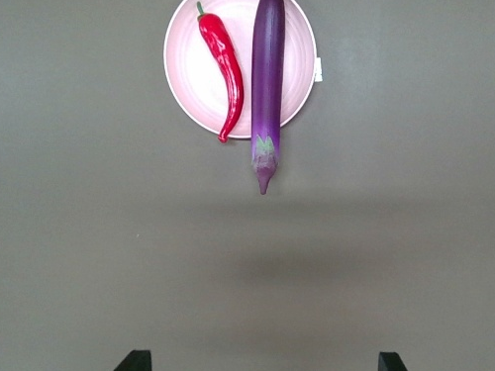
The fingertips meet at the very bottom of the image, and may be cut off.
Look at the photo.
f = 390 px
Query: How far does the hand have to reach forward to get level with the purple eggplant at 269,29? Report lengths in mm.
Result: 320 millimetres.
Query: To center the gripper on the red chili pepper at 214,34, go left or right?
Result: Left.
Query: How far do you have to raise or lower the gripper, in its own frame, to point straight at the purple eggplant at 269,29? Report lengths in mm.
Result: 258 millimetres up.
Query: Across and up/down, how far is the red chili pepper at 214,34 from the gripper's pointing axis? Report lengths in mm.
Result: 88 millimetres left, 261 millimetres up.
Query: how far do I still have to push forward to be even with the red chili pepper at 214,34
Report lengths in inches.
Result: 13.5 inches.
